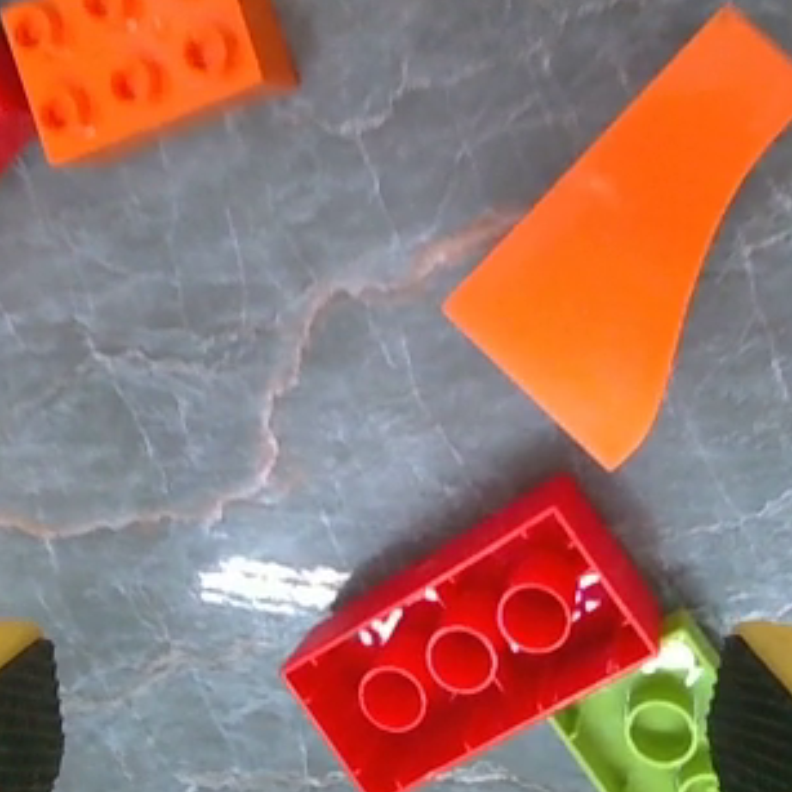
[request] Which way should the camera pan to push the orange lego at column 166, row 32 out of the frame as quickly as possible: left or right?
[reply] Right
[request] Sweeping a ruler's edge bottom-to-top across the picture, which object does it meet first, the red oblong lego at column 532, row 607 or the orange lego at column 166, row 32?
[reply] The red oblong lego
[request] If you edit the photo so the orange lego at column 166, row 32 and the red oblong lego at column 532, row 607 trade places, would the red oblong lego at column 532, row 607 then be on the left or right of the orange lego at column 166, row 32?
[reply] Left
